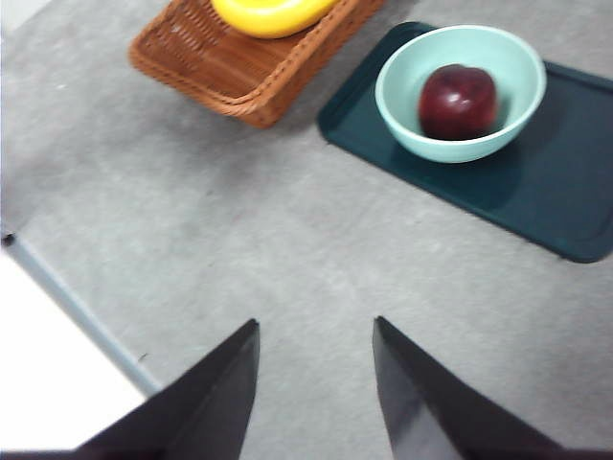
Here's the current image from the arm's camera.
Input: tell me up or down in the wrist image to point at the green bowl at (404, 88)
Output: up
Input: Please estimate how far the green bowl at (404, 88) lies ahead of the gripper tips along its pointing axis. In cm, please. Roughly is fine. Leave out the unit.
Output: 28
Input: What is the depth value of the dark tray at (536, 201) (cm)? Roughly is fine. Leave out the unit.
Output: 33
Input: Identify whether the green bowl at (404, 88) is left or right of the gripper in the image.
Output: right
Input: Lateral shift needed to align the end effector with the dark tray at (536, 201) (cm)? Roughly is fine. Leave out the unit. Use signs: + is right.
Output: 17
